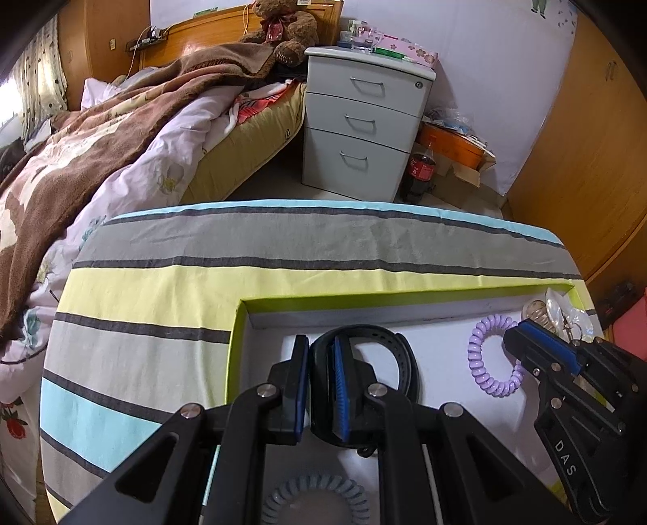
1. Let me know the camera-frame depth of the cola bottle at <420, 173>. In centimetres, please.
Approx. 84.7 cm
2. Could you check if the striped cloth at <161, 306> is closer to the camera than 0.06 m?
No
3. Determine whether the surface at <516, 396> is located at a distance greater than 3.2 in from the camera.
Yes
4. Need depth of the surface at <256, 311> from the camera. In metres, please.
Approx. 0.116 m
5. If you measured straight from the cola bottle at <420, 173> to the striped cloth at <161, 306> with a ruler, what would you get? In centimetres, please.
Approx. 96.3 cm
